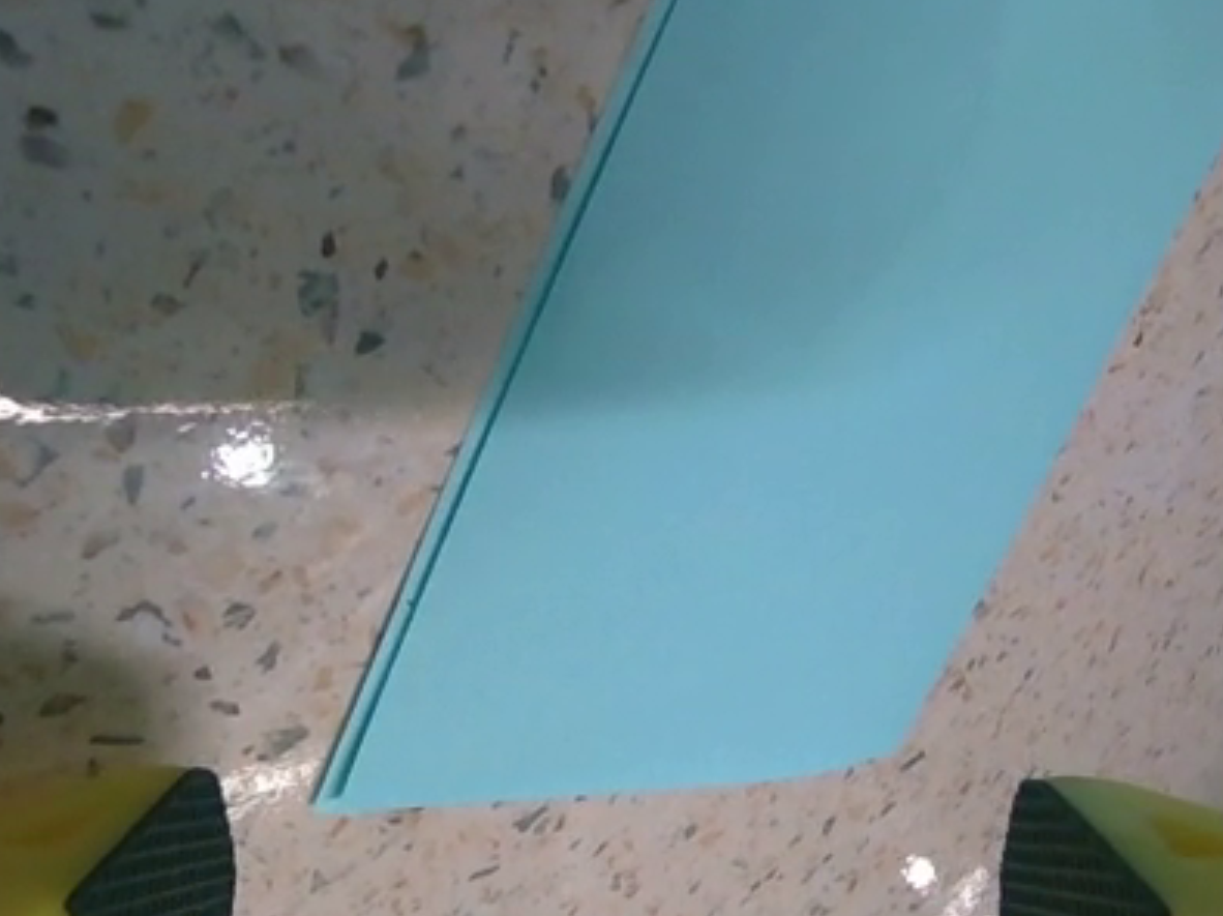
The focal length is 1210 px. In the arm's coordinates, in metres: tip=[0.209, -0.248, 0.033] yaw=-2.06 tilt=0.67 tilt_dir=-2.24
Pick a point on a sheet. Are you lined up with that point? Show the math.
Sheet: at (848, 327)
Spot straight below the gripper: (446, 641)
Offset right in the picture ≈ 0.048 m
Offset up in the picture ≈ 0.016 m
Picture right, in the arm's axes = (cos(yaw), sin(yaw)) = (cos(-2.06), sin(-2.06)) = (-0.470, -0.883)
Picture up, in the arm's axes = (-sin(yaw), cos(yaw)) = (0.883, -0.470)
Move = offset right · picture right + offset up · picture up = 0.048 · (-0.470, -0.883) + 0.016 · (0.883, -0.470) = (-0.008, -0.050) m
Goal = tip + move = (0.209, -0.248) + (-0.008, -0.050) = (0.201, -0.298) m
Distance to move = √((-0.008)² + (-0.050)²) = 0.051 m
Lined up (within 0.02 m)? 0.051 ≥ 0.02, so no
